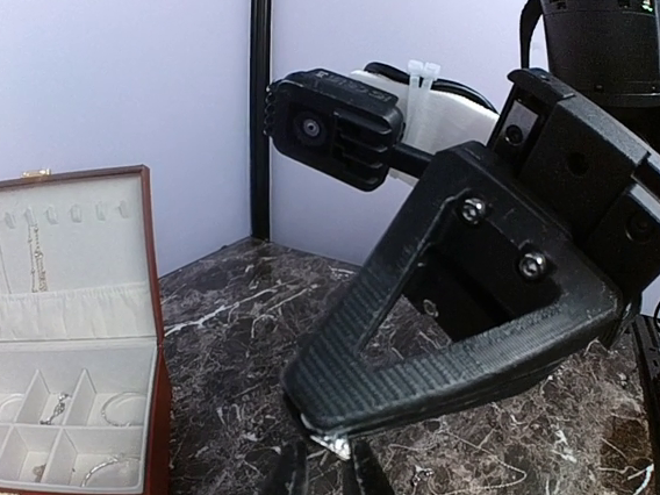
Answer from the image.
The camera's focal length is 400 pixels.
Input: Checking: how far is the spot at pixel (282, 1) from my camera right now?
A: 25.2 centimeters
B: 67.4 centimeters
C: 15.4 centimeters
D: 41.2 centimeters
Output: B: 67.4 centimeters
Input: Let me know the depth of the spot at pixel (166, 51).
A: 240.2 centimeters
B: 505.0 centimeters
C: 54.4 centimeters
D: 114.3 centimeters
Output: C: 54.4 centimeters
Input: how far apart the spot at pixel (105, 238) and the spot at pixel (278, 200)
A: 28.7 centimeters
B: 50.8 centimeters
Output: B: 50.8 centimeters
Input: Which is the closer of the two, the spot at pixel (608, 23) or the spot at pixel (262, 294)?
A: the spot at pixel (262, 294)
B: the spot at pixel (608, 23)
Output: B: the spot at pixel (608, 23)
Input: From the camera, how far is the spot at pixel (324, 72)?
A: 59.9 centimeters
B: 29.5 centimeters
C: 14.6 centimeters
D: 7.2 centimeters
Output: C: 14.6 centimeters
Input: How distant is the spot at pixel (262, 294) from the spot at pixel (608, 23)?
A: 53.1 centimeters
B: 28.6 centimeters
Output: A: 53.1 centimeters
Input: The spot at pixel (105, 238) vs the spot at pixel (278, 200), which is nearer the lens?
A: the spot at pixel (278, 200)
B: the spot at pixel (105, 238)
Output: B: the spot at pixel (105, 238)
